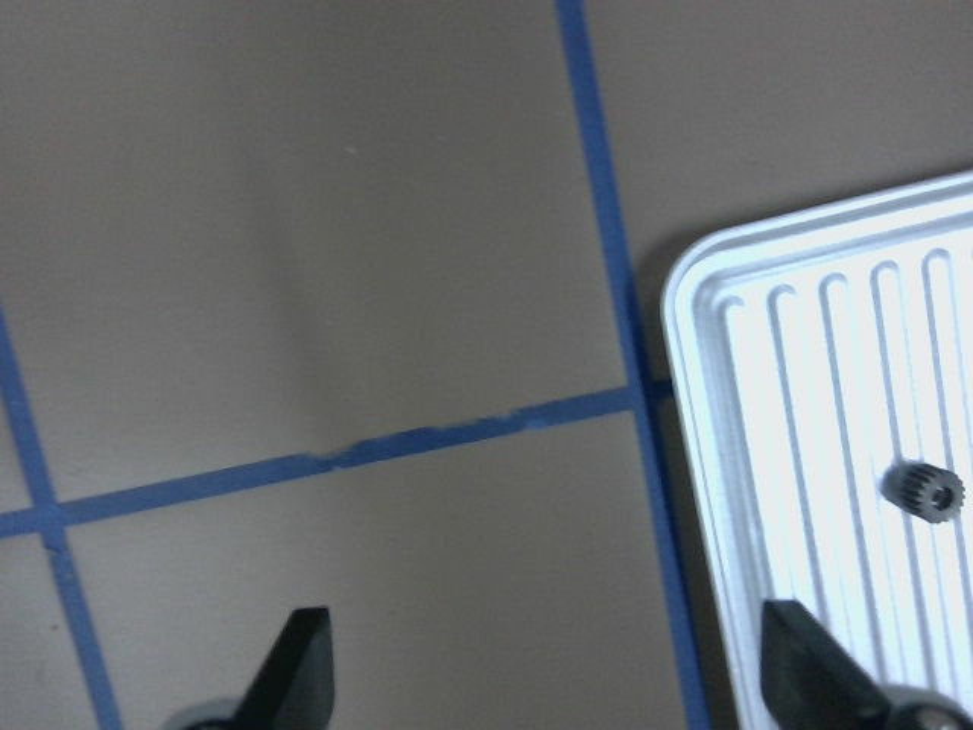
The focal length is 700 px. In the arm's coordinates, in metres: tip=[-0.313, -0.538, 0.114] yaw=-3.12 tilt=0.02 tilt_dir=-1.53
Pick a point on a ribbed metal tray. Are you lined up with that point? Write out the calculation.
Ribbed metal tray: at (818, 323)
Spot straight below the gripper: (521, 486)
Offset right in the picture ≈ 0.117 m
Offset up in the picture ≈ 0.064 m
Picture right, in the arm's axes = (cos(yaw), sin(yaw)) = (cos(-3.12), sin(-3.12)) = (-1.000, -0.022)
Picture up, in the arm's axes = (-sin(yaw), cos(yaw)) = (0.022, -1.000)
Move = offset right * picture right + offset up * picture up = 0.117 * (-1.000, -0.022) + 0.064 * (0.022, -1.000) = (-0.116, -0.067) m
New position = tip + move = (-0.313, -0.538) + (-0.116, -0.067) = (-0.429, -0.605) m
Length of the move = sqrt((-0.116)^2 + (-0.067)^2) = 0.134 m
Lined up (within 0.02 m)? 0.134 >= 0.02, so no
